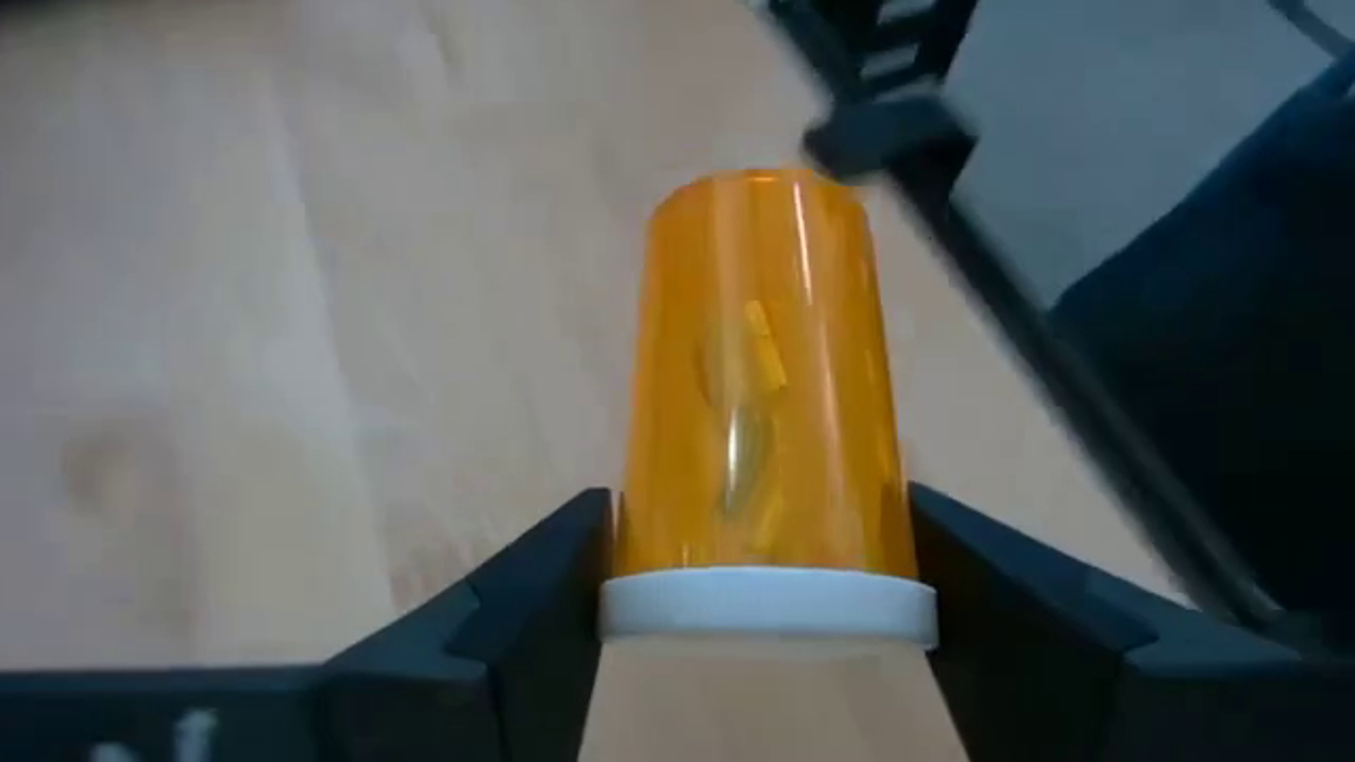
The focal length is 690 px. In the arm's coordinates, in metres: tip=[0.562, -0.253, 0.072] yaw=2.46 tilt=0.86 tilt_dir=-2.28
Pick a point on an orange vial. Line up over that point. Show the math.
Orange vial: at (765, 382)
Spot straight below the gripper: (746, 506)
Error right in the picture ≈ 0.000 m
Error up in the picture ≈ 0.006 m
Picture right, in the arm's axes = (cos(yaw), sin(yaw)) = (cos(2.46), sin(2.46)) = (-0.777, 0.630)
Picture up, in the arm's axes = (-sin(yaw), cos(yaw)) = (-0.630, -0.777)
Move = error right × picture right + error up × picture up = 0.000 × (-0.777, 0.630) + 0.006 × (-0.630, -0.777) = (-0.004, -0.005) m
New position = tip + move = (0.562, -0.253) + (-0.004, -0.005) = (0.558, -0.258) m
Distance to move = √((-0.004)² + (-0.005)²) = 0.006 m
Lined up already (within 0.02 m)? 0.006 < 0.02, so yes
